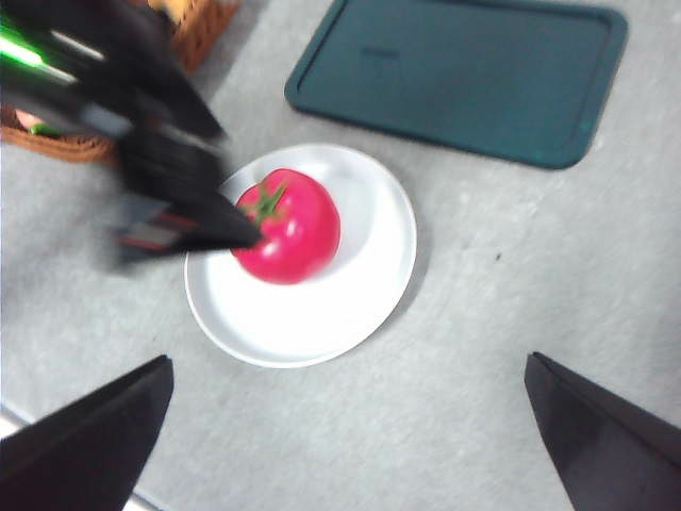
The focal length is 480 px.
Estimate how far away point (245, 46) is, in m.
0.50
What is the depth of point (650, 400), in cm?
28.9
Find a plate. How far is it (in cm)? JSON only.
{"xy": [372, 277], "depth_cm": 35.8}
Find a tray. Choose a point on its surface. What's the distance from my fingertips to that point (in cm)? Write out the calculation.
Where the fingertips would meet: pixel (352, 369), depth ≈ 12.3 cm
Tray: pixel (468, 75), depth ≈ 41.0 cm
Forward = object depth - fingertip depth = 41.0 - 12.3 = 28.7 cm
Right of the fingertips ≈ 10.1 cm
Down from the fingertips ≈ -18.2 cm
Straight-line distance = √(forward² + right² + down²) = √(28.7² + 10.1² + (-18.2)²) = 35.5 cm
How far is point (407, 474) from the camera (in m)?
0.31
